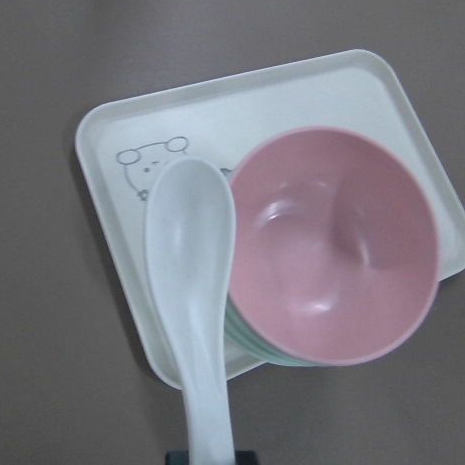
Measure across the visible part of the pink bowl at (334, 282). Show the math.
Physical size: about 13.7 cm
Edge pixels: (333, 364), (335, 128)
Size in the image = sqrt((335 - 333)^2 + (364 - 128)^2) = 236 px
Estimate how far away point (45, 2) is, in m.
0.38
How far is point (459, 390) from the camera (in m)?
0.37
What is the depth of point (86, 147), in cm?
34.7
